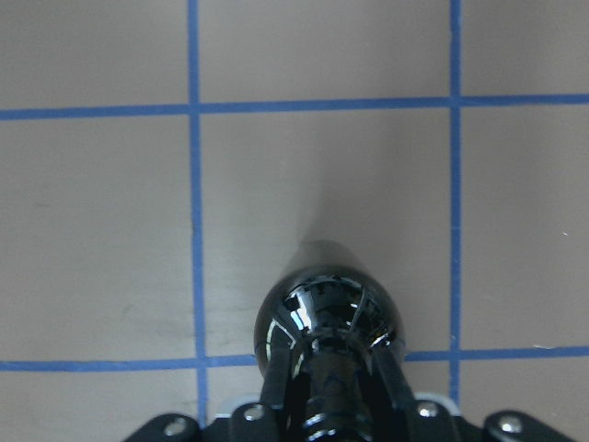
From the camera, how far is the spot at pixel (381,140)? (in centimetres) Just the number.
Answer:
39.5
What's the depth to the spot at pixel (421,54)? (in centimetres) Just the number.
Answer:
39.1
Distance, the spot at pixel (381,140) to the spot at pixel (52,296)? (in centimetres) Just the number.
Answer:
34.3
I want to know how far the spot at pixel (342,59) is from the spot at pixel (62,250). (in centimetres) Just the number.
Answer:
31.8
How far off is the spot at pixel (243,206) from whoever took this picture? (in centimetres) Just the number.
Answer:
39.8
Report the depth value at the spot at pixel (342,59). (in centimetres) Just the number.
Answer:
39.2
